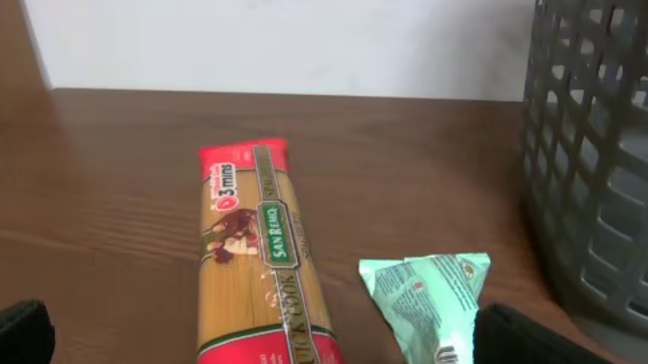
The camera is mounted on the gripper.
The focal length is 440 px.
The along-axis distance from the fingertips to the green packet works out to one hundred thirty-three millimetres.
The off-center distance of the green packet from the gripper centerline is ninety-eight millimetres right.
